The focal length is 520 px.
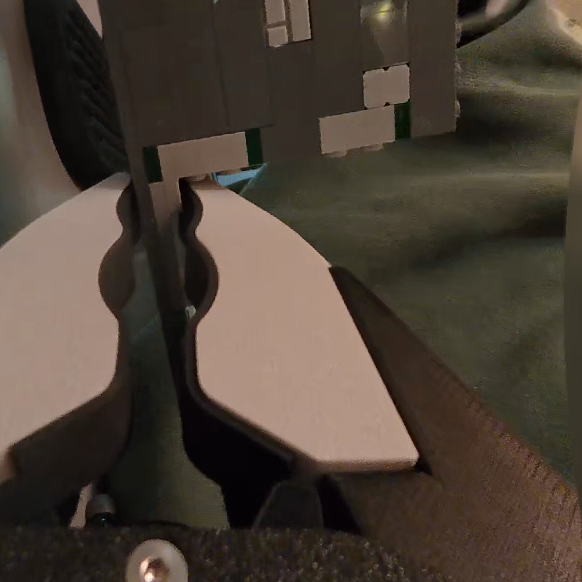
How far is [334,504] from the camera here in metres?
0.068

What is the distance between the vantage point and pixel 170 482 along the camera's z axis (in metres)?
0.225

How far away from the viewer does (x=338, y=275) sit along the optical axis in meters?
0.098

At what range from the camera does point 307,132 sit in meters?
0.113

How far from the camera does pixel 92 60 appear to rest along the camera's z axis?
0.982 feet

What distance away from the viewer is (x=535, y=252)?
30.1 cm

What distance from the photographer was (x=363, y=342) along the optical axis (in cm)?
8.7

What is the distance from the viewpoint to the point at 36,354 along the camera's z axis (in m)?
0.071

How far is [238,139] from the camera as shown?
0.109 metres
